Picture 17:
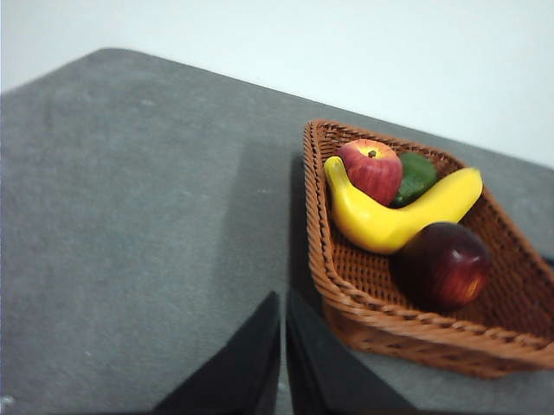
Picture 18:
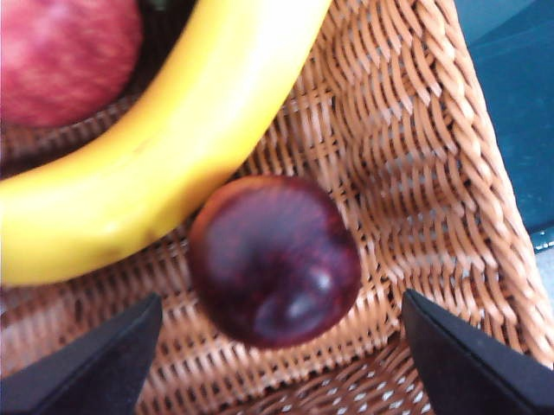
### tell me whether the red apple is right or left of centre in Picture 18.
left

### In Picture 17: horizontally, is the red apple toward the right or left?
right

